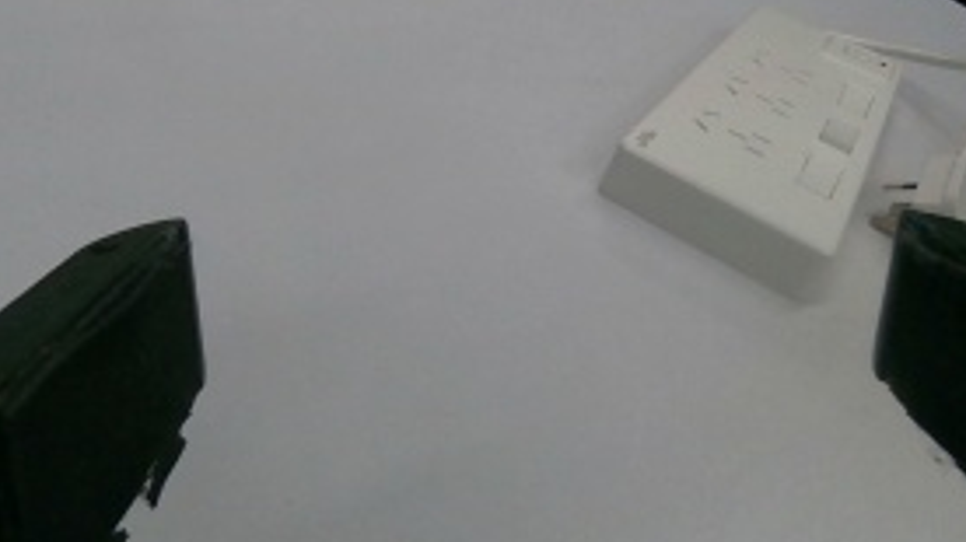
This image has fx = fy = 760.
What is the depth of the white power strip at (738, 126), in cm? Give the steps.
True size ≈ 8.3 cm
Endpoints: (672, 93), (860, 186)
Size in pixels = √((860 - 672)² + (186 - 93)²) = 210 px
Distance = focal length · true size / size in pixels = 760 · 8.3 / 210 = 30.0 cm
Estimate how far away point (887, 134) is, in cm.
39.7
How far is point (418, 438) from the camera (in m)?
0.196
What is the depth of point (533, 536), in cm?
18.2
